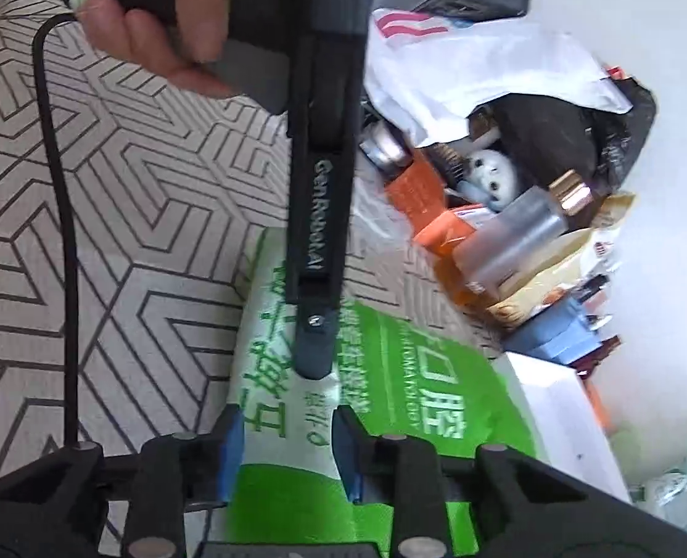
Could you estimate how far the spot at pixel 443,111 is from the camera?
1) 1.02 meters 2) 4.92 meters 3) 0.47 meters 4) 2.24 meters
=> 3
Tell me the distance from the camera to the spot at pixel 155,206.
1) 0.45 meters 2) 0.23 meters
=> 2
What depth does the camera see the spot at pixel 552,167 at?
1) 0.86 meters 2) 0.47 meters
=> 2
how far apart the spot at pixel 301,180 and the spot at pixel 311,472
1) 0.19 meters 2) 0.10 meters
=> 2
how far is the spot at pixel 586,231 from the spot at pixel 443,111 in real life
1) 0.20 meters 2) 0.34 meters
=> 1
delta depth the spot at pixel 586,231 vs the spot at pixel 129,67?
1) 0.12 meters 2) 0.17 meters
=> 1
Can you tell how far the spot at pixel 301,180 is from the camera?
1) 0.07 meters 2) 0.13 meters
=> 2
